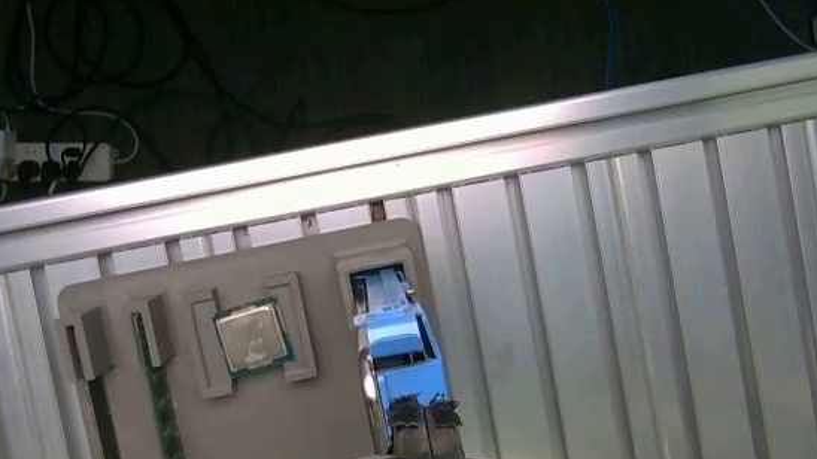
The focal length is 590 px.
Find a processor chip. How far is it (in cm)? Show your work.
Position in the image: (252, 336)
Opposite edges: (243, 305), (261, 367)
Size in pixels = sqrt((261 - 243)^2 + (367 - 305)^2) = 65 px
Actual size: about 3.5 cm
Distance = focal length * actual size / size in pixels = 590 * 3.5 / 65 = 31.8 cm
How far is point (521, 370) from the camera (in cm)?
34.3
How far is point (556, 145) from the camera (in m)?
0.341
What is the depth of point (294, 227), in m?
0.337
